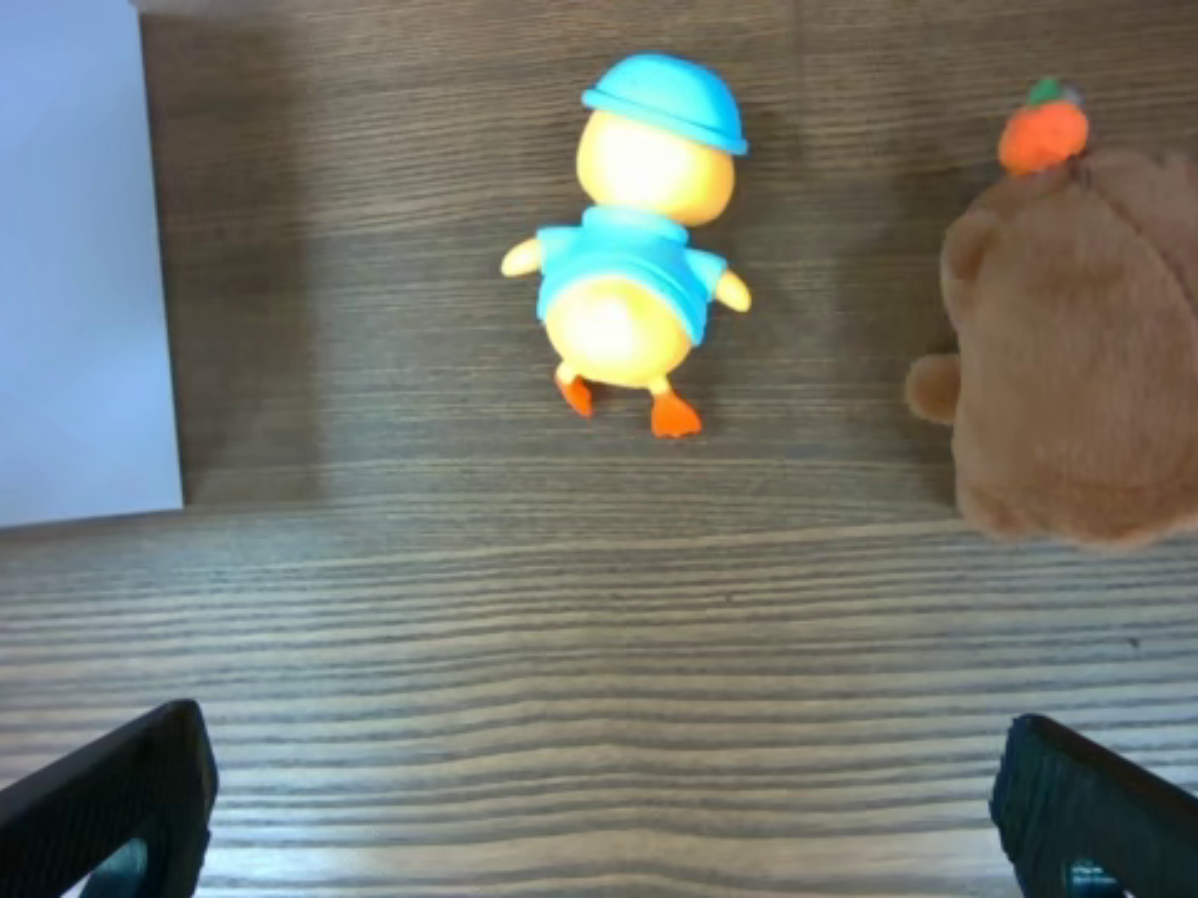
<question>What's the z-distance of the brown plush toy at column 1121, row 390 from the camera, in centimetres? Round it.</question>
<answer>19 centimetres</answer>
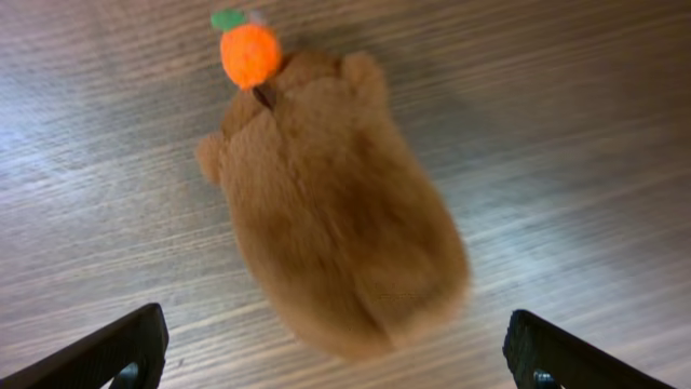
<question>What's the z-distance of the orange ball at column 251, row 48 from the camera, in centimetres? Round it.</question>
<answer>12 centimetres</answer>
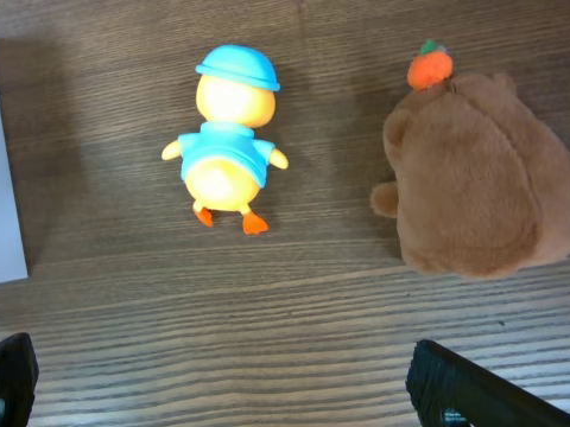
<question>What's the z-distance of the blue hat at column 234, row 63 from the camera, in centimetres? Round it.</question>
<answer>23 centimetres</answer>
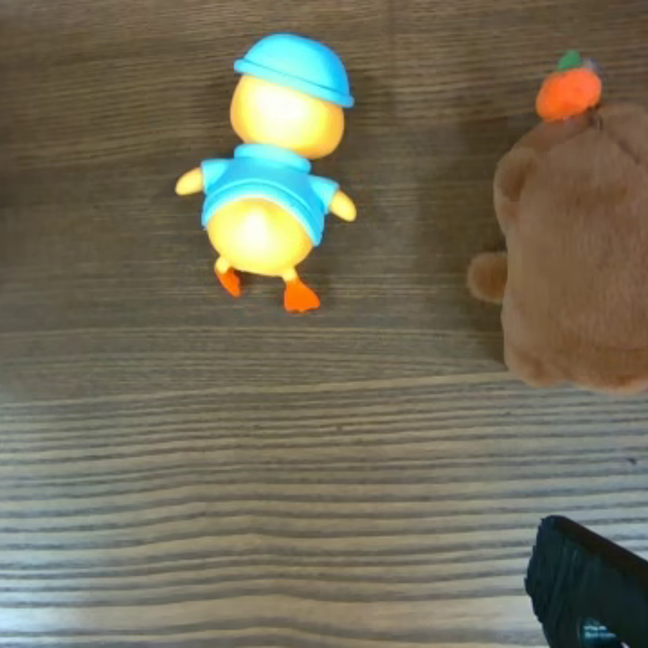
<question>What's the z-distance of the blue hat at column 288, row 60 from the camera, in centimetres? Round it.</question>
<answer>24 centimetres</answer>
